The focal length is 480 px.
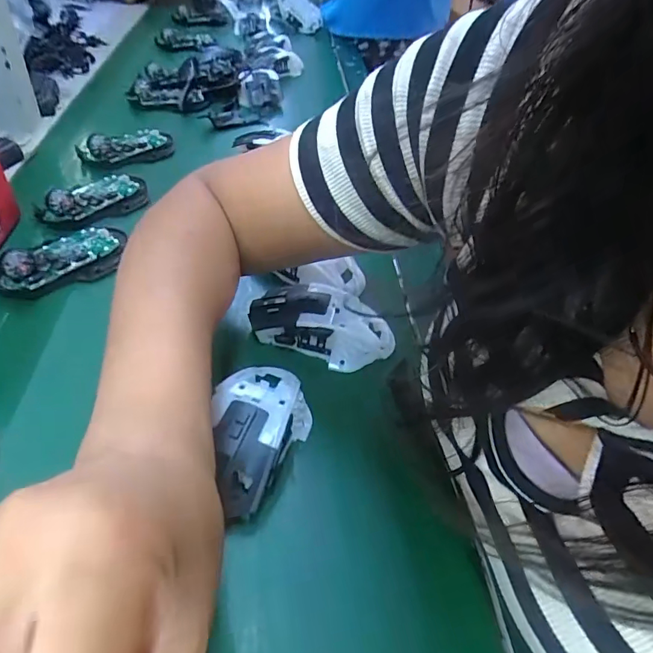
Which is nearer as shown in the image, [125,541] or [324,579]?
[125,541]

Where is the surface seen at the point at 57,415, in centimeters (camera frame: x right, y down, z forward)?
(-20.5, 6.8, 36.7)

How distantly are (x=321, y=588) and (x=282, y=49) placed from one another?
2.729ft

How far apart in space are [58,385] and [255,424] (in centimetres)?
18.6

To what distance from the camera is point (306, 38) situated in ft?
3.357

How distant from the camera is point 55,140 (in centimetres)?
58.9

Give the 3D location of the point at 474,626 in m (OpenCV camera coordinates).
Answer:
(0.088, 0.178, 0.286)

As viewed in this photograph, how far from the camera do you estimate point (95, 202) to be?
48.4cm

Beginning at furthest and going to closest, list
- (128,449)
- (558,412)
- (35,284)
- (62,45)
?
1. (62,45)
2. (35,284)
3. (558,412)
4. (128,449)

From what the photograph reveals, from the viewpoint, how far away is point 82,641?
9.5cm

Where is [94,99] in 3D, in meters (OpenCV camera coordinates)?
(-0.324, -0.317, 0.674)

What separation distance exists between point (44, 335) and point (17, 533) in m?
0.323

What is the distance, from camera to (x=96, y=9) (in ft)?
3.259

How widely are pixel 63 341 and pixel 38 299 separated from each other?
43 millimetres

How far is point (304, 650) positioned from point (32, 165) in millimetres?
567

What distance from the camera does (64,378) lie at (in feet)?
1.241

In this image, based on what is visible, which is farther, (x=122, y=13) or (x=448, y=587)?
(x=122, y=13)

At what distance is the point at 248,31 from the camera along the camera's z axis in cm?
92.0

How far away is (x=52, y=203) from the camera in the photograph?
463 millimetres

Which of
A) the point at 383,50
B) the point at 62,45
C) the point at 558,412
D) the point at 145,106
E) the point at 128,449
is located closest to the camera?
the point at 128,449

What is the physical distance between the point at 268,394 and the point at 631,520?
0.205m

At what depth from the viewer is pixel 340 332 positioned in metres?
0.365

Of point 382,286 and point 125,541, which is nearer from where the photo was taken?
point 125,541
